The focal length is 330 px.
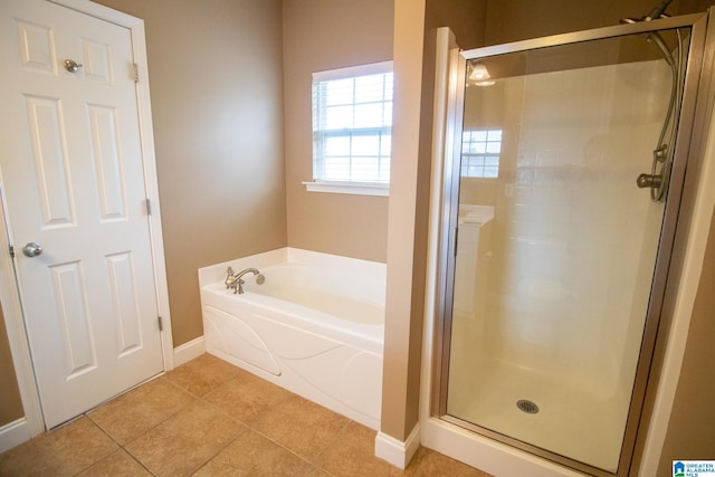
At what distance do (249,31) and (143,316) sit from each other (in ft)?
7.22

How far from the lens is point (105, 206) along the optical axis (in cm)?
187

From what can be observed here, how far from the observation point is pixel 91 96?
1748 millimetres

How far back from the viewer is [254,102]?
264cm

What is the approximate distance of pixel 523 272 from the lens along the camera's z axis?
2240 millimetres

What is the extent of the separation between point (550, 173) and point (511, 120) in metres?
0.42

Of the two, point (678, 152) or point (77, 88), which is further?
point (77, 88)

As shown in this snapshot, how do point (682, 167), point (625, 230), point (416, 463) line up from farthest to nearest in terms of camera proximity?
point (625, 230), point (416, 463), point (682, 167)

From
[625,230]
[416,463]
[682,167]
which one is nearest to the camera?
[682,167]

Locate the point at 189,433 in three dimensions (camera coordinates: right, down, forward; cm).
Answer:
(-88, 102, 172)

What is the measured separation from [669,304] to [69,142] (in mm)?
2737

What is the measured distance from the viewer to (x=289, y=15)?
2.73 metres

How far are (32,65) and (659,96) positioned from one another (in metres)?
3.04

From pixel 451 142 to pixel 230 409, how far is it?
188 centimetres

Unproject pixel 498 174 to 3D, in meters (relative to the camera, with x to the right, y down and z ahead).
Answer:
(0.93, -0.42, 2.15)

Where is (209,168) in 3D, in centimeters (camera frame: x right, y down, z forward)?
(-108, -51, 239)

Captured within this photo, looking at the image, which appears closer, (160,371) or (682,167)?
(682,167)

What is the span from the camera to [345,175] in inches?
108

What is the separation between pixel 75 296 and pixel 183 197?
84 cm

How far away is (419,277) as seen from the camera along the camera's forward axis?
4.85 ft

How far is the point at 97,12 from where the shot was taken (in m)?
1.73

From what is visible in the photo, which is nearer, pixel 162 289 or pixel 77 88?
pixel 77 88

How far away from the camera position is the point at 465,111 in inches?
58.4
